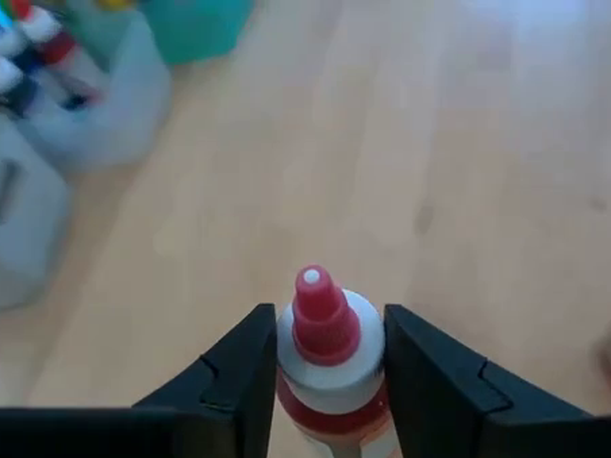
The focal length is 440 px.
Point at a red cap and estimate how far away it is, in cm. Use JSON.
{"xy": [326, 331], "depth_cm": 9.2}
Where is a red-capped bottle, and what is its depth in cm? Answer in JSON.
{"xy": [331, 392], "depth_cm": 9.4}
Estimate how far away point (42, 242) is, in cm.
35.1
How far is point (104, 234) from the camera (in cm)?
34.9
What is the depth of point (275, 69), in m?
0.382
